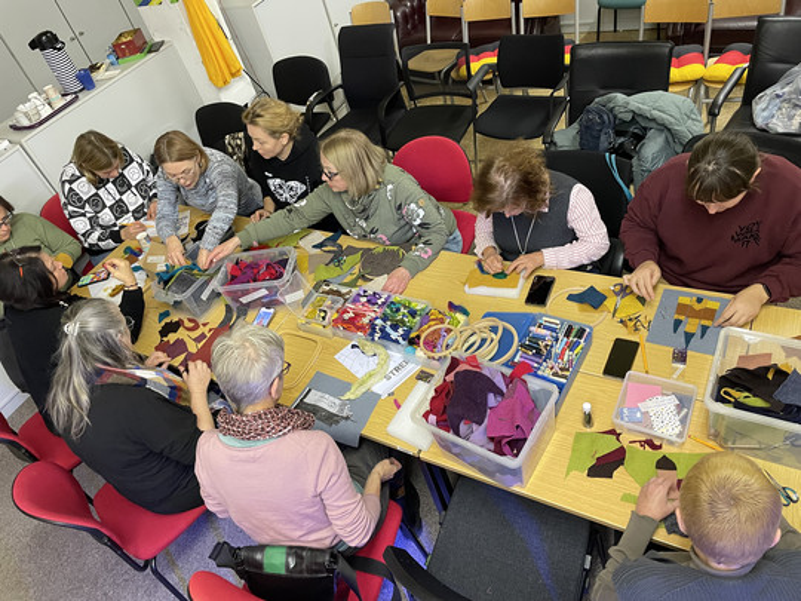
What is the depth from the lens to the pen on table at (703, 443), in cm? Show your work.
Edges: (688, 435), (722, 450)
Physical span across the view ≈ 10.5 cm
Span in pixels = sqrt((722 - 688)^2 + (450 - 435)^2) = 37 px
Focal length ≈ 520 px
Distance from the camera = focal length * physical span / span in pixels = 520 * 10.5 / 37 = 147.6 cm
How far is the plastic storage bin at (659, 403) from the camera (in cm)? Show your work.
Edges: (617, 399), (691, 418)
Physical span across the view ≈ 23.3 cm
Span in pixels = sqrt((691 - 617)^2 + (418 - 399)^2) = 76 px
Distance from the camera = focal length * physical span / span in pixels = 520 * 23.3 / 76 = 159.4 cm
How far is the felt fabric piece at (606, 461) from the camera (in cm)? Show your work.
Edges: (622, 445), (594, 478)
Physical span across the view ≈ 12.4 cm
Span in pixels = sqrt((622 - 594)^2 + (478 - 445)^2) = 43 px
Distance from the camera = focal length * physical span / span in pixels = 520 * 12.4 / 43 = 150.0 cm
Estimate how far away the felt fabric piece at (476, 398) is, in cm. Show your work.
Edges: (458, 370), (458, 435)
Physical span across the view ≈ 19.6 cm
Span in pixels = 435 - 370 = 65 px
Distance from the camera = focal length * physical span / span in pixels = 520 * 19.6 / 65 = 156.8 cm
